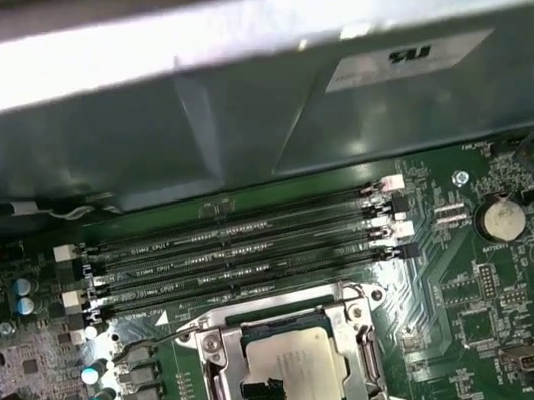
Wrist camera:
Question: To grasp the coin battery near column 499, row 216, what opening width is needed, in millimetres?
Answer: 23 mm

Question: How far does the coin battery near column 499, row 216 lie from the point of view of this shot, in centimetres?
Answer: 18.7 cm

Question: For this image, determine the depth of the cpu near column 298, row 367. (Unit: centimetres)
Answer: 18.2 cm

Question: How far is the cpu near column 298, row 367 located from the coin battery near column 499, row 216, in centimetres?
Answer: 11.9 cm

